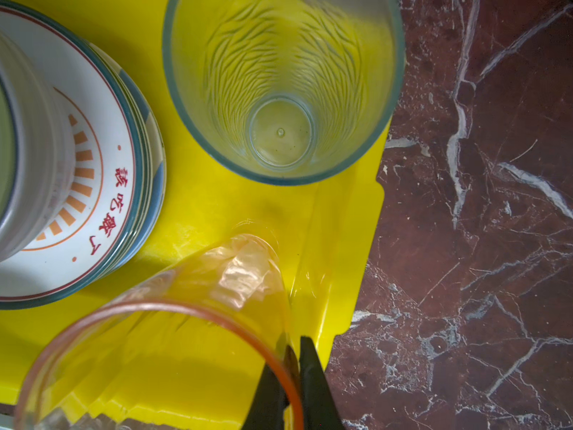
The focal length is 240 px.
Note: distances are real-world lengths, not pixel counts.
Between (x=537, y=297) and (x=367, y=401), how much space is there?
0.213m

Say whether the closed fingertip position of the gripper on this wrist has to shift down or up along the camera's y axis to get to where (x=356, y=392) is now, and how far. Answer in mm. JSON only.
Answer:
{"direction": "down", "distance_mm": 131}

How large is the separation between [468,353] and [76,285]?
1.236 feet

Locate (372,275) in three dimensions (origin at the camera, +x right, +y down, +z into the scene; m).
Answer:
(0.089, 0.058, 0.249)

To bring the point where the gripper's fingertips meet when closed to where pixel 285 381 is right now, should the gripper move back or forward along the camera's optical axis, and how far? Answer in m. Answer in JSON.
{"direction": "back", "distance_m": 0.023}

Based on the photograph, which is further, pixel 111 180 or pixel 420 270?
pixel 420 270

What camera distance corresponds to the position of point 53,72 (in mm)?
170

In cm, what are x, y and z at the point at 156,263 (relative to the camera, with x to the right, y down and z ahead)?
(-12.2, 4.3, 23.2)

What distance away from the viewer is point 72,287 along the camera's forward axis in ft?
0.602

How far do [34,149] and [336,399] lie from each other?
31.8 cm

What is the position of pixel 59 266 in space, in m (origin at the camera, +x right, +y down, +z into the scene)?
(-0.176, 0.037, 0.192)

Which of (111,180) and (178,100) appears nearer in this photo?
(178,100)

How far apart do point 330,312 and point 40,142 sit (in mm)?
185

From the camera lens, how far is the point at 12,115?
12.1 cm

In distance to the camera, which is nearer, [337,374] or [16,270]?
[16,270]

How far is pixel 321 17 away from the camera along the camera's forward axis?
0.368ft

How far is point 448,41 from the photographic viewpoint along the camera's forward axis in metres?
0.223

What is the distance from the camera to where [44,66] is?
16.9cm

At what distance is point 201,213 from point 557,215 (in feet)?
1.204

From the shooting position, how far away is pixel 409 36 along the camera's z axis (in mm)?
221

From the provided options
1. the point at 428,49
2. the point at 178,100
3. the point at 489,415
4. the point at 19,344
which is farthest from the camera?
the point at 489,415

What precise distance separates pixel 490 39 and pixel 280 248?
10.82 inches

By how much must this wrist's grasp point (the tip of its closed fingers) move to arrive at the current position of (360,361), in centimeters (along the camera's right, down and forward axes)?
(7.8, 9.8, 16.4)

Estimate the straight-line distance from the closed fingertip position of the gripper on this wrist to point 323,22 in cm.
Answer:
13.8

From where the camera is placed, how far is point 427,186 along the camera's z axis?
0.787 ft

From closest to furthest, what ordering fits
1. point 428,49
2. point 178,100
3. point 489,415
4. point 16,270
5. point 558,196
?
point 178,100
point 16,270
point 428,49
point 558,196
point 489,415

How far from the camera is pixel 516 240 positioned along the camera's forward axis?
0.825ft
